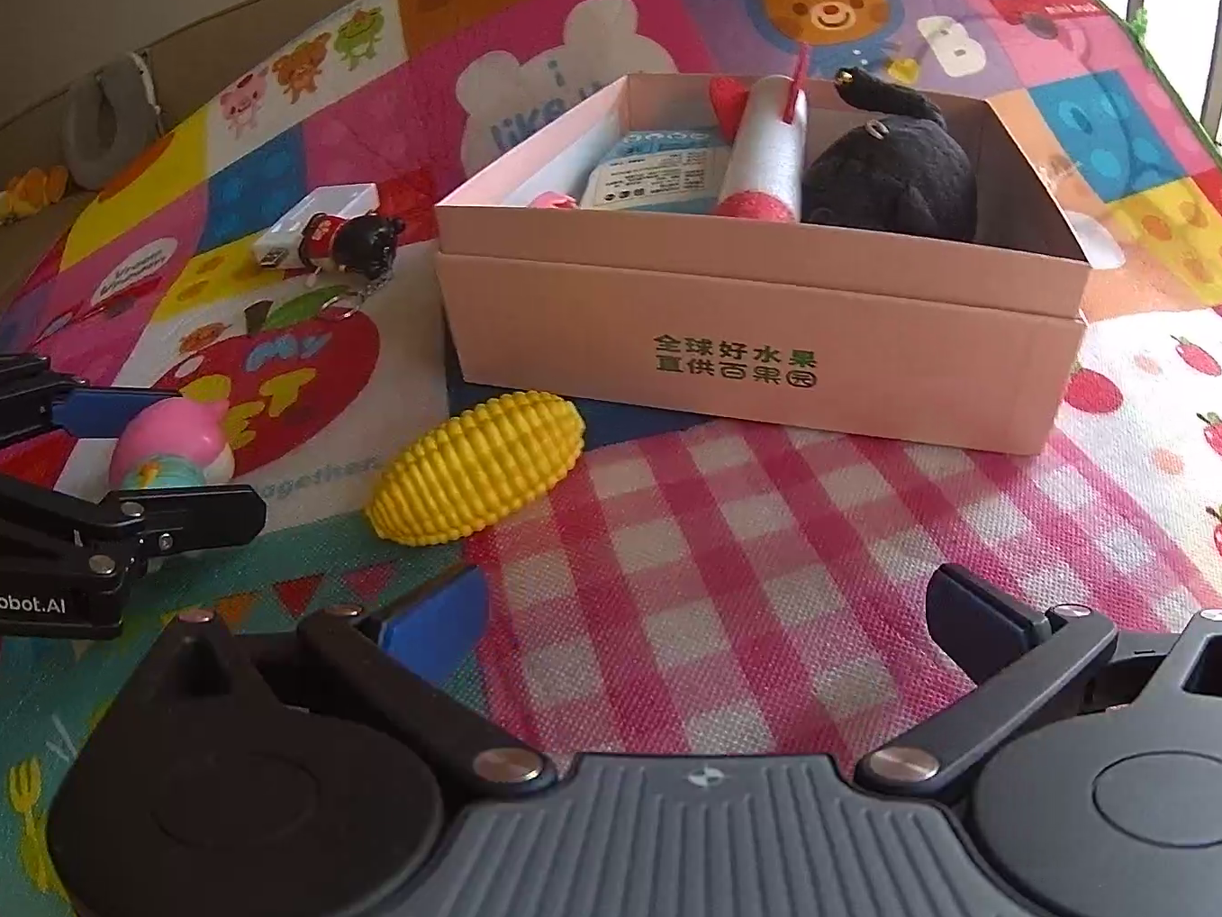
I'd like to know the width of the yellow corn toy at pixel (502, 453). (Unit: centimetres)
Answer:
approx. 3.0 cm
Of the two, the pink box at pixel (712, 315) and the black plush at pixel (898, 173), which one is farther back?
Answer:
the black plush
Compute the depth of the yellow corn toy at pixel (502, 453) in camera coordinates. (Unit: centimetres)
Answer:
approx. 16.7 cm
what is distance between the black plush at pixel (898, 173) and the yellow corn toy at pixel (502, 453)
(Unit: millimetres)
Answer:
approx. 163 mm
